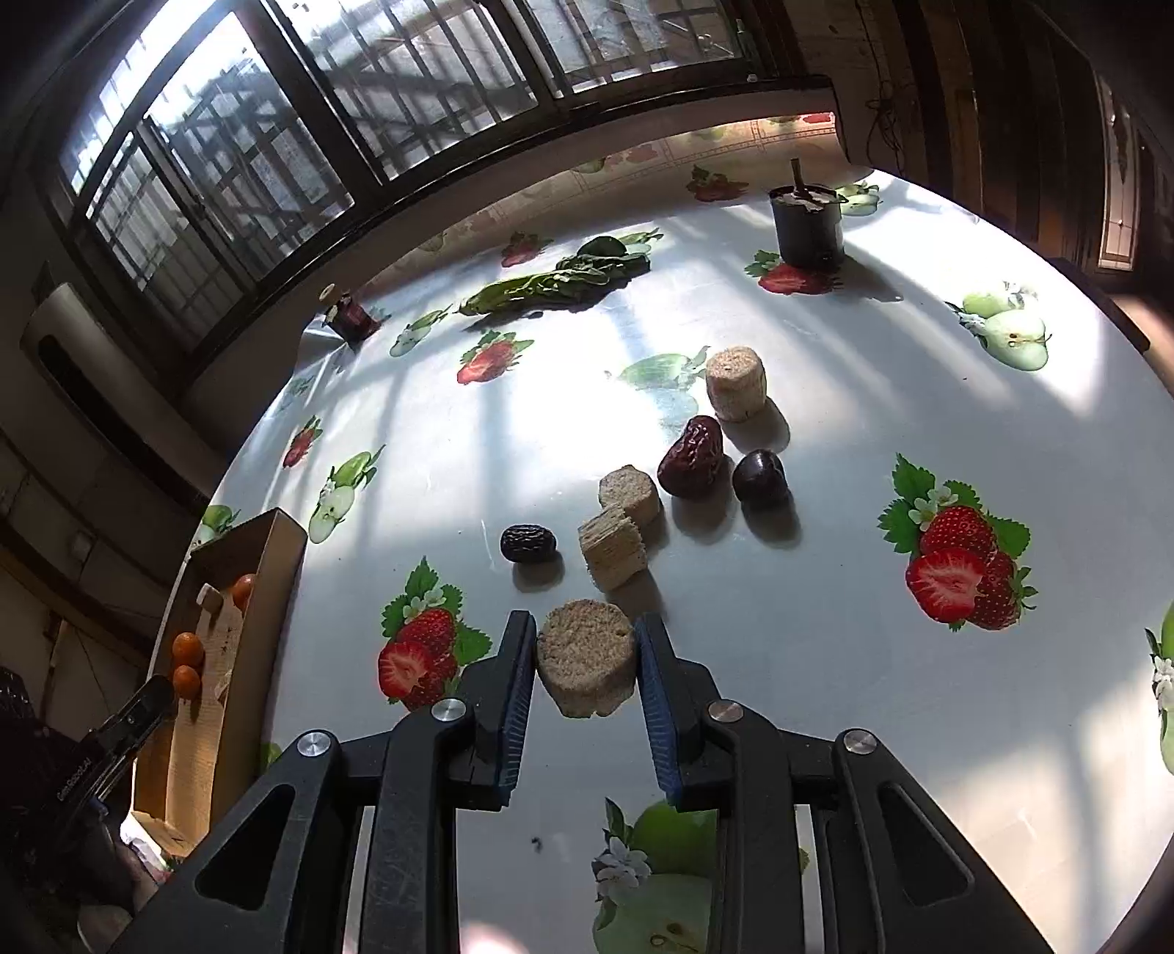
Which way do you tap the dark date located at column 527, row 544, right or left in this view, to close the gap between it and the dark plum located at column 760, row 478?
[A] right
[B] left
[A]
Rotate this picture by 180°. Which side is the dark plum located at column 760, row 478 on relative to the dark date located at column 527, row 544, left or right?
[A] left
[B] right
[A]
